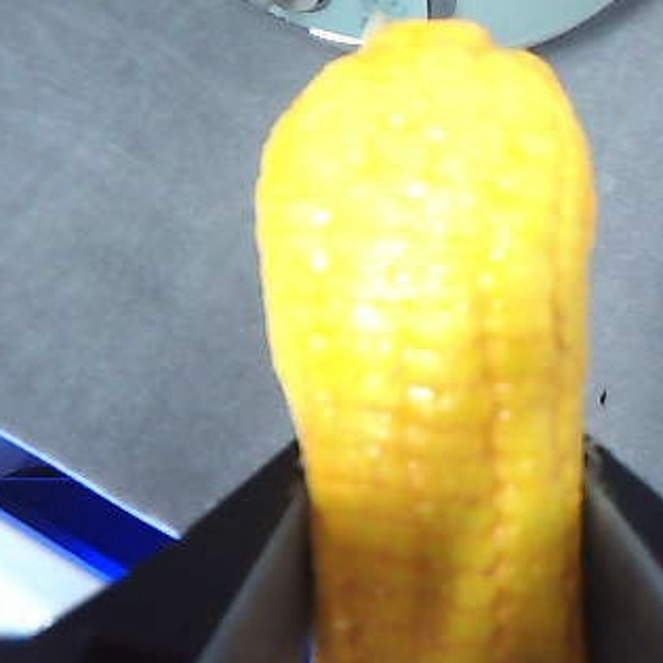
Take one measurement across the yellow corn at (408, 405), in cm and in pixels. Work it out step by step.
Actual size ≈ 3.3 cm
Edge pixels: (292, 409), (584, 400)
Size in pixels = √((584 − 292)² + (409 − 400)²) = 292 px
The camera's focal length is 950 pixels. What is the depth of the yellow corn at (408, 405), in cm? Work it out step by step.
Distance from the camera = focal length × actual size / size in pixels = 950 × 3.3 / 292 = 10.7 cm
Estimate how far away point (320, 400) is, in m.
0.103
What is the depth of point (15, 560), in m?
0.370
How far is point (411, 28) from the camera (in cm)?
11.1
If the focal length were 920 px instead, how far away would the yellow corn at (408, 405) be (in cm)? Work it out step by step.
Distance from the camera = focal length × actual size / size in pixels = 920 × 3.3 / 292 = 10.4 cm
